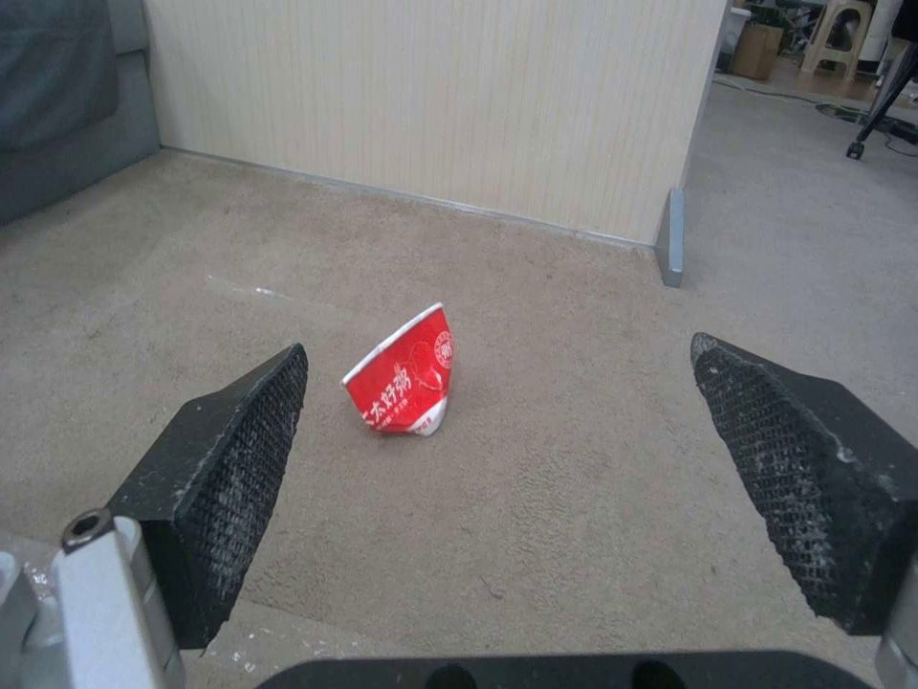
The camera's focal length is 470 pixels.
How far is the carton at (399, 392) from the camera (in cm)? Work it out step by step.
Actual size ≈ 13.3 cm
Opposite edges: (363, 420), (452, 353)
Apparent size = √((452 - 363)² + (420 - 353)²) = 111 px
Depth = focal length × actual size / apparent size = 470 × 13.3 / 111 = 56.3 cm
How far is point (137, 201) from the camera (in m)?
0.956
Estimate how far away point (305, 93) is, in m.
1.052
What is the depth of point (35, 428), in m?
0.542
